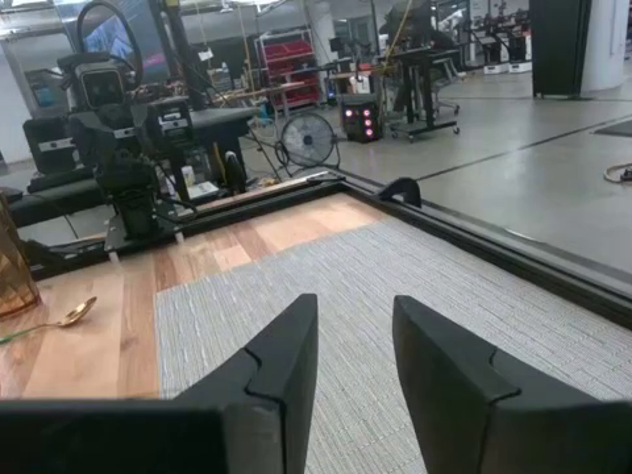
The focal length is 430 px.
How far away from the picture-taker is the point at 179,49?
56.02 inches

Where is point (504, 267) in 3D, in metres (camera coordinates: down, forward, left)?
(0.033, 0.462, -0.203)

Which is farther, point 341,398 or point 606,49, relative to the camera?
point 606,49

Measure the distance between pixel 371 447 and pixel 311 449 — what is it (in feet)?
0.135

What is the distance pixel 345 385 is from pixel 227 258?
0.290 meters

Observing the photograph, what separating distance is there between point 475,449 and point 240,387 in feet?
0.119

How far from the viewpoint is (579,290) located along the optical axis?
38.9cm

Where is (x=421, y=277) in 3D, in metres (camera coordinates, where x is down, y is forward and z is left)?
(0.043, 0.465, -0.114)

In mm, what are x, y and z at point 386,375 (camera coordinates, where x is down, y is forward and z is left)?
(111, 343, -56)

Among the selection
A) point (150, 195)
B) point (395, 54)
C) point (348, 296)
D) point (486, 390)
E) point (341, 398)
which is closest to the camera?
point (486, 390)

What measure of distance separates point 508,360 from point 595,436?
3.1 centimetres

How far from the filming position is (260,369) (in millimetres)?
68

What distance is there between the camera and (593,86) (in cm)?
416.7

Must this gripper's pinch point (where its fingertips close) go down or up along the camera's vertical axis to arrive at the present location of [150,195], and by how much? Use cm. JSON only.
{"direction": "up", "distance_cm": 8.4}

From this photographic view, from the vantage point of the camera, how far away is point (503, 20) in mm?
4918

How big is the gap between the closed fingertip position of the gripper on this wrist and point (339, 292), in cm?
35.0

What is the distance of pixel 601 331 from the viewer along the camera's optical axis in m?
0.352

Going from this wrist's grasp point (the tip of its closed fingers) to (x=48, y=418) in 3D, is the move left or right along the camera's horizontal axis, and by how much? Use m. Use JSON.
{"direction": "left", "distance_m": 0.032}

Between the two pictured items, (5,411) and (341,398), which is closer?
(5,411)

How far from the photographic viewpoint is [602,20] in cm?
396.6

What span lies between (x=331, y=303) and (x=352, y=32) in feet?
15.150

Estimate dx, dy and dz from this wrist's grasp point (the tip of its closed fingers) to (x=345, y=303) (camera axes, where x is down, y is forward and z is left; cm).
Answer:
(4.9, 32.8, -2.0)

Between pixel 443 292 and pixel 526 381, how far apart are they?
15.02 inches

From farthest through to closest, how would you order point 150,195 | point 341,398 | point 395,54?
point 395,54 → point 150,195 → point 341,398

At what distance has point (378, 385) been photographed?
1.100 feet

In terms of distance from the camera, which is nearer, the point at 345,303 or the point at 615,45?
the point at 345,303

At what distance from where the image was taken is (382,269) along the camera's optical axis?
490 mm
